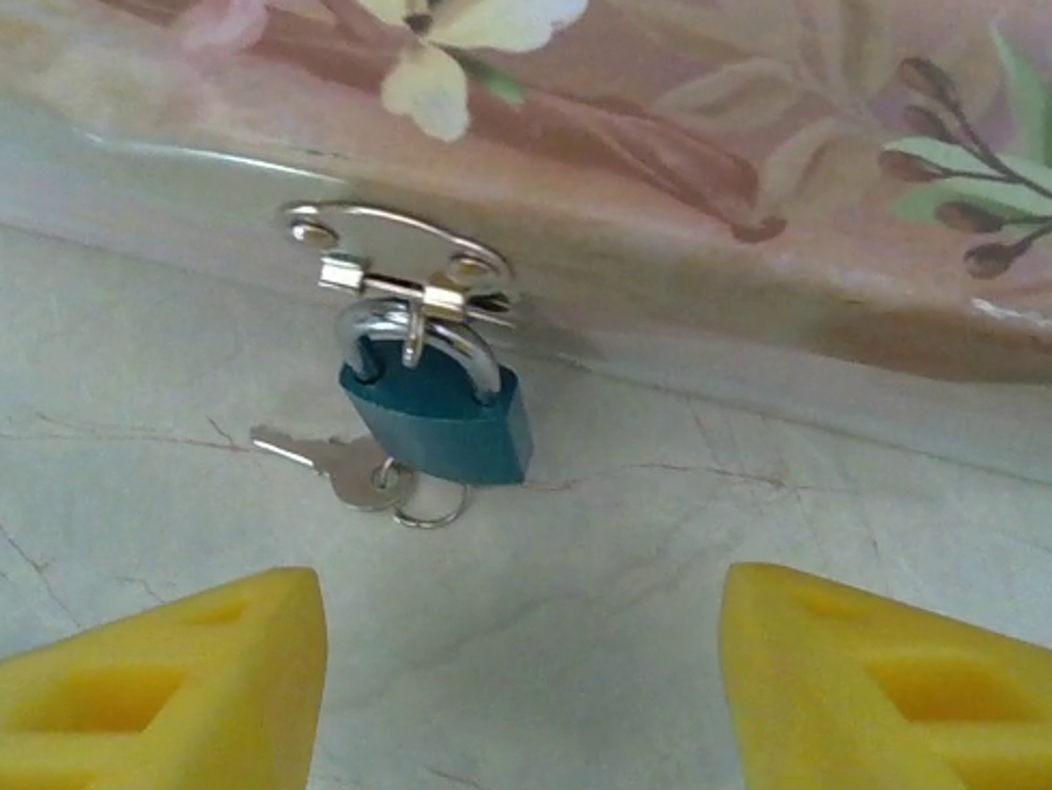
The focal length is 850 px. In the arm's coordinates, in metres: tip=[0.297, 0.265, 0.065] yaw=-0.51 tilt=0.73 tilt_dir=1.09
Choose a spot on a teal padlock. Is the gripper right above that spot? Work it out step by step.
Teal padlock: pixel (435, 410)
Where the gripper would land: (526, 579)
Error right in the picture ≈ -0.011 m
Error up in the picture ≈ 0.024 m
Picture right, in the arm's axes = (cos(yaw), sin(yaw)) = (cos(-0.51), sin(-0.51)) = (0.873, -0.488)
Picture up, in the arm's axes = (-sin(yaw), cos(yaw)) = (0.488, 0.873)
Move = error right × picture right + error up × picture up = -0.011 × (0.873, -0.488) + 0.024 × (0.488, 0.873) = (0.002, 0.026) m
Target = tip + move = (0.297, 0.265) + (0.002, 0.026) = (0.299, 0.291) m
Distance to move = √(0.002² + 0.026²) = 0.026 m
Lined up (within 0.02 m)? 0.026 ≥ 0.02, so no
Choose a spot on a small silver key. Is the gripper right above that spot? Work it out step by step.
Small silver key: pixel (328, 466)
Where the gripper would land: (526, 579)
Error right in the picture ≈ -0.035 m
Error up in the picture ≈ 0.019 m
Picture right, in the arm's axes = (cos(yaw), sin(yaw)) = (cos(-0.51), sin(-0.51)) = (0.873, -0.488)
Picture up, in the arm's axes = (-sin(yaw), cos(yaw)) = (0.488, 0.873)
Move = error right × picture right + error up × picture up = -0.035 × (0.873, -0.488) + 0.019 × (0.488, 0.873) = (-0.021, 0.034) m
Target = tip + move = (0.297, 0.265) + (-0.021, 0.034) = (0.276, 0.299) m
Distance to move = √((-0.021)² + 0.034²) = 0.040 m
Lined up (within 0.02 m)? 0.040 ≥ 0.02, so no
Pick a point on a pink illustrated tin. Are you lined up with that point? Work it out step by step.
Pink illustrated tin: pixel (732, 95)
Where the gripper would land: (526, 579)
Error right in the picture ≈ 0.020 m
Error up in the picture ≈ 0.044 m
Picture right, in the arm's axes = (cos(yaw), sin(yaw)) = (cos(-0.51), sin(-0.51)) = (0.873, -0.488)
Picture up, in the arm's axes = (-sin(yaw), cos(yaw)) = (0.488, 0.873)
Move = error right × picture right + error up × picture up = 0.020 × (0.873, -0.488) + 0.044 × (0.488, 0.873) = (0.039, 0.029) m
Target = tip + move = (0.297, 0.265) + (0.039, 0.029) = (0.336, 0.294) m
Distance to move = √(0.039² + 0.029²) = 0.049 m
Lined up (within 0.02 m)? 0.049 ≥ 0.02, so no
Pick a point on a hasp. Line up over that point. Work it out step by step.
Hasp: pixel (399, 278)
Where the gripper would land: (526, 579)
Error right in the picture ≈ -0.012 m
Error up in the picture ≈ 0.034 m
Picture right, in the arm's axes = (cos(yaw), sin(yaw)) = (cos(-0.51), sin(-0.51)) = (0.873, -0.488)
Picture up, in the arm's axes = (-sin(yaw), cos(yaw)) = (0.488, 0.873)
Move = error right × picture right + error up × picture up = -0.012 × (0.873, -0.488) + 0.034 × (0.488, 0.873) = (0.006, 0.036) m
Target = tip + move = (0.297, 0.265) + (0.006, 0.036) = (0.303, 0.301) m
Distance to move = √(0.006² + 0.036²) = 0.036 m
Lined up before moving (within 0.02 m)? 0.036 ≥ 0.02, so no
